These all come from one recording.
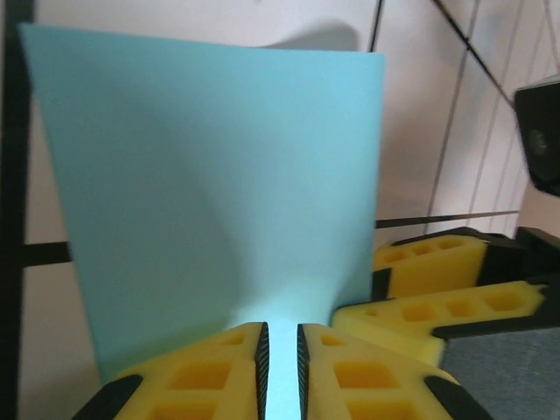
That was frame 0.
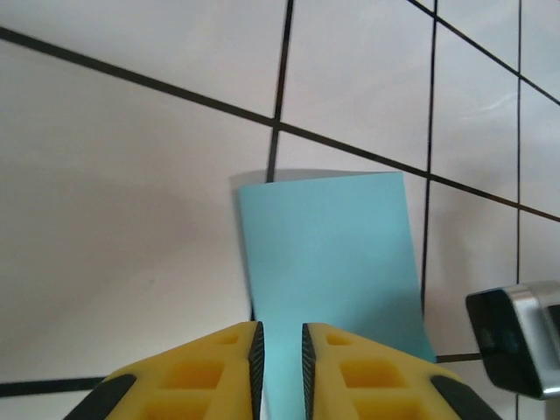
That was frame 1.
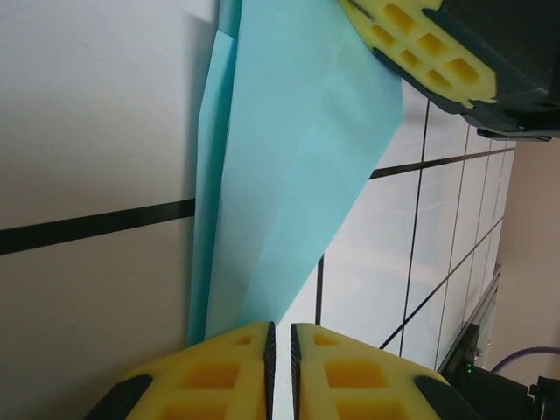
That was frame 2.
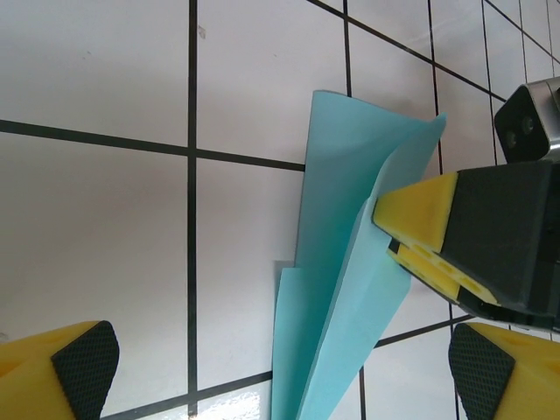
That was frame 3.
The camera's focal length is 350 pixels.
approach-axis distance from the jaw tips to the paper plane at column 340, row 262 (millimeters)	90
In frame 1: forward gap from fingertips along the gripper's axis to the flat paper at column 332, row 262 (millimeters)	61
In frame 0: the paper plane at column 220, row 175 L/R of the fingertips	left
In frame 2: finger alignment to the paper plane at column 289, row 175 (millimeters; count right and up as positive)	(2, 37)
